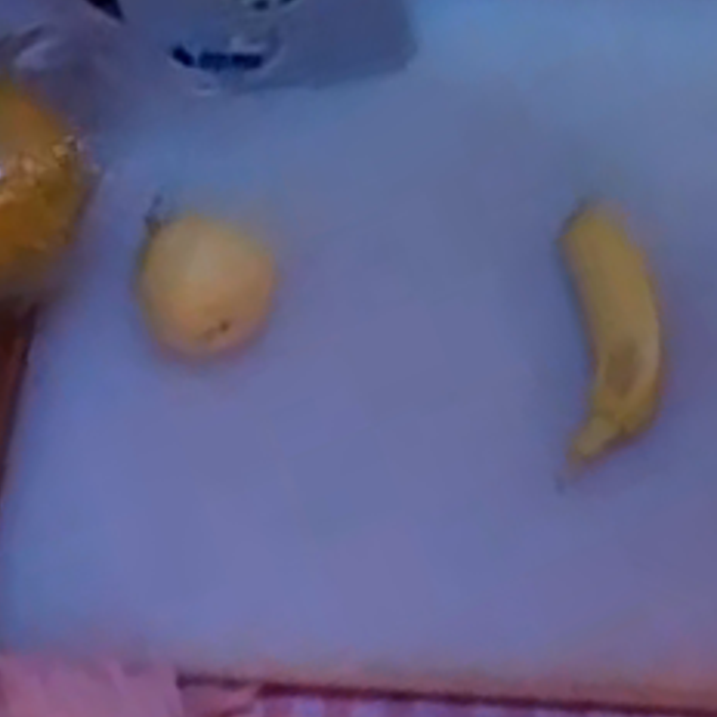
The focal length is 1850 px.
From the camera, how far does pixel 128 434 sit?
70.8cm

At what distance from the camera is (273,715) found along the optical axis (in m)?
0.672

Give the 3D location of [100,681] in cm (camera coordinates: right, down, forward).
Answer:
(-9.2, 11.5, 66.4)

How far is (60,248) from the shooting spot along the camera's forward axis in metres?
0.690

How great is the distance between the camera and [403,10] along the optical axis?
76.7cm

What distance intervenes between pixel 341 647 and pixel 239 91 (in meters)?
0.233

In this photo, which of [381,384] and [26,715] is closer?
[26,715]

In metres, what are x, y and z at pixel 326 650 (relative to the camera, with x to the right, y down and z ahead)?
(-0.012, 0.108, 0.684)

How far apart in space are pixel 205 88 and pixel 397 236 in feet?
0.328

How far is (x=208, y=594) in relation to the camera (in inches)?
27.14

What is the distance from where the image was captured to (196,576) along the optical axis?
2.271 ft

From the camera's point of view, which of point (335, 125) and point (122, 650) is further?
point (335, 125)

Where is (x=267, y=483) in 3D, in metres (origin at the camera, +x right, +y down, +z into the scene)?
(-0.035, 0.048, 0.709)

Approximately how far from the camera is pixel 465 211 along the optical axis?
2.456 feet

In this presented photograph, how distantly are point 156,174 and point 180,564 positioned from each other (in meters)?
0.158

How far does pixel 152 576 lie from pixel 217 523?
32 mm

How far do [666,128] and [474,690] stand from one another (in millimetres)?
246

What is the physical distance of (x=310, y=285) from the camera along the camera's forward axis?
29.09 inches

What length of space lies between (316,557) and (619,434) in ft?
0.406

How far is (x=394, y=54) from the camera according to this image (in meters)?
0.769
